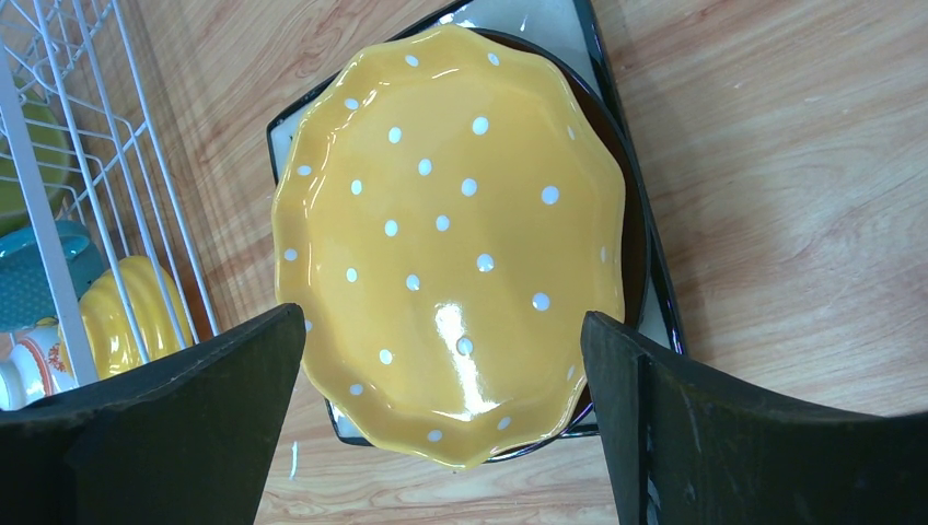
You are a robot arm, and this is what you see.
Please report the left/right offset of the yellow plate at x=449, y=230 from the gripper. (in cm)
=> Right by 0.1 centimetres
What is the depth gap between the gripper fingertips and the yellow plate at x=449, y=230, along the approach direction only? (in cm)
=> ~6.8 centimetres
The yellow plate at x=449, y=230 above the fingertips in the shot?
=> Yes
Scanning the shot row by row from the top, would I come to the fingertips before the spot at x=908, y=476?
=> Yes
